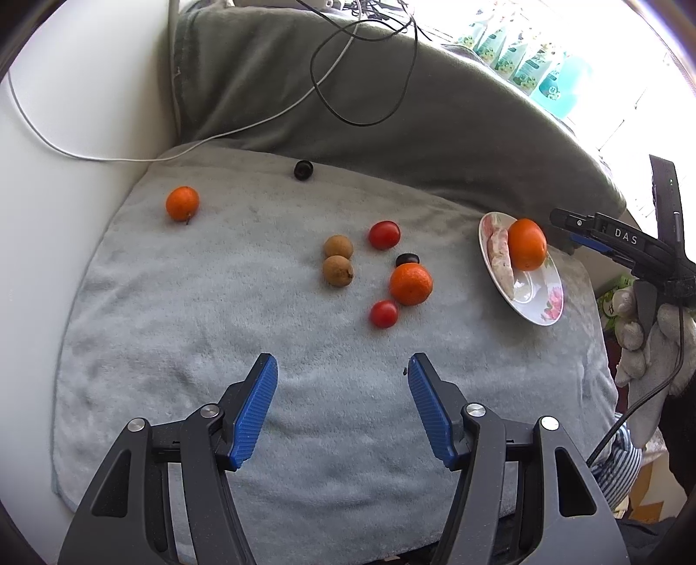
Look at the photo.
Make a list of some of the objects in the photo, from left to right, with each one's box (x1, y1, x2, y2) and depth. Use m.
- brown longan fruit: [322, 255, 354, 287]; 0.242 m
- brown longan fruit: [323, 235, 354, 259]; 0.255 m
- red cherry tomato: [368, 221, 401, 250]; 0.271 m
- red cherry tomato: [369, 300, 398, 329]; 0.234 m
- white floral plate: [478, 212, 564, 326]; 0.317 m

